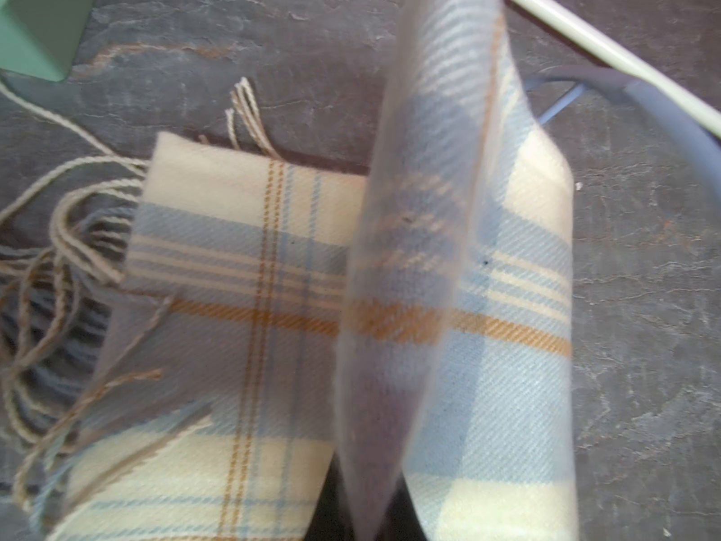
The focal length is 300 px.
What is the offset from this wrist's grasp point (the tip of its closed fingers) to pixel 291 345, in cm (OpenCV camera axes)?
(-3.6, -1.5, 5.7)

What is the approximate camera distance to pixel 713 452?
23.7 centimetres

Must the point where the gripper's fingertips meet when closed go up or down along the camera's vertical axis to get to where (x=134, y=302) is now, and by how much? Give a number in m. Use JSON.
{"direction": "up", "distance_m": 0.035}

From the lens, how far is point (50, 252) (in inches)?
6.46

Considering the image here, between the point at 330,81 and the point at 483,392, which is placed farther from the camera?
the point at 330,81

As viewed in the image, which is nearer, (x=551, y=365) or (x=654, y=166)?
(x=551, y=365)

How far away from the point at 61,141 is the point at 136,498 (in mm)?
183

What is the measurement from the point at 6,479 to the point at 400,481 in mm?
194

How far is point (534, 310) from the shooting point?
5.19 inches

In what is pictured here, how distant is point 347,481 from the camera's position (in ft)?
0.231

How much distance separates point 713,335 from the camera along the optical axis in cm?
25.7

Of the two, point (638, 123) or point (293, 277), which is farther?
point (638, 123)

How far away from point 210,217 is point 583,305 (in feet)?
0.877

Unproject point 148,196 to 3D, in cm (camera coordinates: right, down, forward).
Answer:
(-11.0, -3.6, 15.8)

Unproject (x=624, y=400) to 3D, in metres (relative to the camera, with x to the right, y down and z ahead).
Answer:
(0.200, 0.092, 0.228)

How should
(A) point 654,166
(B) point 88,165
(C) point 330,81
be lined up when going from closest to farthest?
(B) point 88,165 → (C) point 330,81 → (A) point 654,166

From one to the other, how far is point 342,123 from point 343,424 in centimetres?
19.1

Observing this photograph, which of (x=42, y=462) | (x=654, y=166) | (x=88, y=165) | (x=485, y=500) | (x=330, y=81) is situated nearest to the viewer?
(x=485, y=500)

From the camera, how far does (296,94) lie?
0.692 feet

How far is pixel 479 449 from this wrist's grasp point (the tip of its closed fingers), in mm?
49

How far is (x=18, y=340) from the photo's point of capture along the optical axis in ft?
0.504

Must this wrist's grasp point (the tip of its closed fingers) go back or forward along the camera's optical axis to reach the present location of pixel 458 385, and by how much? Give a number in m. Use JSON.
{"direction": "forward", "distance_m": 0.019}

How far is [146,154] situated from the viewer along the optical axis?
0.184 metres

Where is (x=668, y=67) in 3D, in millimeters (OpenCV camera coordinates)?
(313, -193, 301)

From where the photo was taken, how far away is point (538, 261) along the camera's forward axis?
13.6 cm

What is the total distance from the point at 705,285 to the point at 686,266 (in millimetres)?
24

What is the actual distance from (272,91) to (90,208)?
12.9cm
